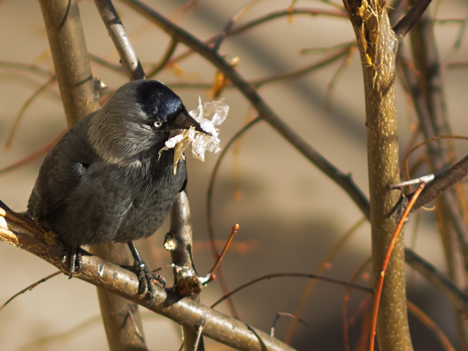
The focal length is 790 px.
Query: Tell me if the bird would slide into a 5 cm opening without touching the sides.
Result: No
Query: From this vantage point, how far off is the bird, in centimeters?
Result: 68.1
